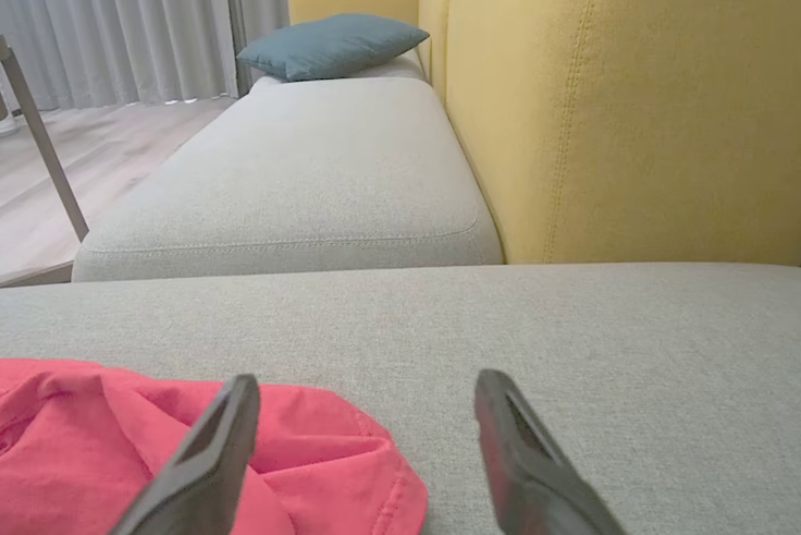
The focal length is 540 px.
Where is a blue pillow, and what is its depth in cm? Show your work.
Location: (327, 48)
Endpoints: (254, 66), (415, 27)
Size in pixels = sqrt((415 - 254)**2 + (66 - 27)**2) = 166 px
Real size ~ 52.1 cm
Depth = focal length * real size / size in pixels = 540 * 52.1 / 166 = 169.5 cm
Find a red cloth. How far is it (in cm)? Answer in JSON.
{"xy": [36, 437], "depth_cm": 24.1}
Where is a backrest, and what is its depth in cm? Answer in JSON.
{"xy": [665, 34], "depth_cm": 45.8}
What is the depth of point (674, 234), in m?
0.555
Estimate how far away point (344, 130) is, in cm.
98.0
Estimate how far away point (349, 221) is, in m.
0.661
